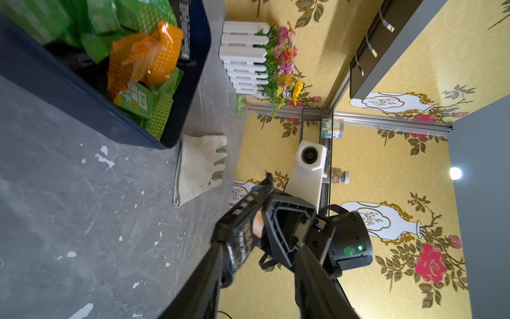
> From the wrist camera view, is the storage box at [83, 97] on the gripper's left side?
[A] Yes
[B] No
[A] Yes
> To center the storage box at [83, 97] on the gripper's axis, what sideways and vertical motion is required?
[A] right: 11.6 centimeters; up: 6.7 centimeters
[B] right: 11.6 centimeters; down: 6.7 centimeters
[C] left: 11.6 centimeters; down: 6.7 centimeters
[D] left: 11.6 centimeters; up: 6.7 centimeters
[D] left: 11.6 centimeters; up: 6.7 centimeters
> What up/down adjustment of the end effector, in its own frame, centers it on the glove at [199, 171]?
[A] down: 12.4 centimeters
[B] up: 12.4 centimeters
[A] down: 12.4 centimeters
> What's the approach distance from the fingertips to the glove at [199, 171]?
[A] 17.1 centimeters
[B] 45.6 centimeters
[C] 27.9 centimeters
[C] 27.9 centimeters
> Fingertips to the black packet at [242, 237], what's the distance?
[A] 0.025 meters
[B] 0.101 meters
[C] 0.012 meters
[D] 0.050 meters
[A] 0.025 meters
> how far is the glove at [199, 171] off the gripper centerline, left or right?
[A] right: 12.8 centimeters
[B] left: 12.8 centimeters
[B] left: 12.8 centimeters
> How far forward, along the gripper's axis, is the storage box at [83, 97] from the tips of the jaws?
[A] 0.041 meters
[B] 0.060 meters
[B] 0.060 meters
